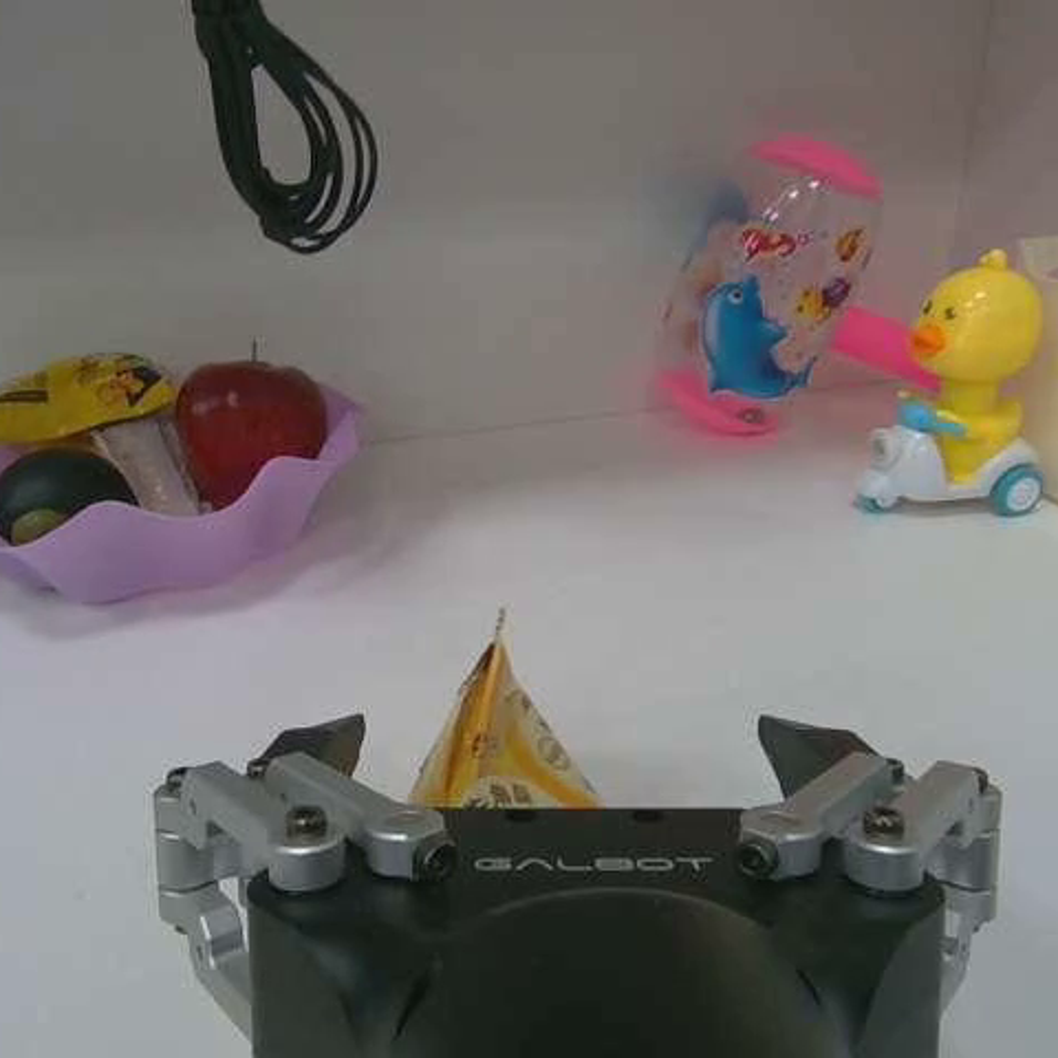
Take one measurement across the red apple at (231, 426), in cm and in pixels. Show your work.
Physical size ≈ 7.1 cm
Edges: (184, 453), (311, 382)
Size in the image = √((311 - 184)² + (453 - 382)²) = 145 px
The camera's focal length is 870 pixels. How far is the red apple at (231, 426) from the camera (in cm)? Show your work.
Depth = focal length · physical size / size in the image = 870 · 7.1 / 145 = 42.6 cm
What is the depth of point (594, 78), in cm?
50.6
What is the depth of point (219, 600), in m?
0.387
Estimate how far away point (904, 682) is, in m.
0.312
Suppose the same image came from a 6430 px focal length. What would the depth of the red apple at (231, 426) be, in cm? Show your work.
Depth = focal length · physical size / size in the image = 6430 · 7.1 / 145 = 314.8 cm
